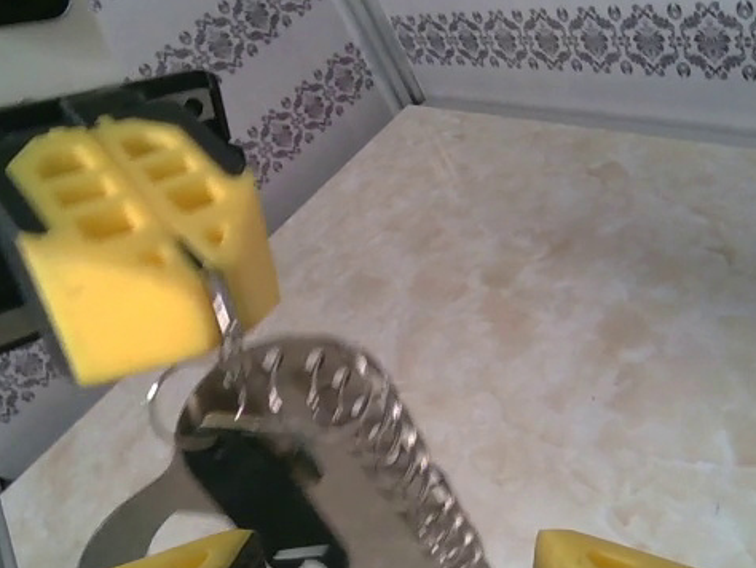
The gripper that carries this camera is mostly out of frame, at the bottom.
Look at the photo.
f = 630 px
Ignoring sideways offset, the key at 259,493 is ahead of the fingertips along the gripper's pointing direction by 1.5 in.
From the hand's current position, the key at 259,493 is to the left.
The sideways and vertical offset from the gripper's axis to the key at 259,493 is 1.2 in to the left and 0.8 in down.
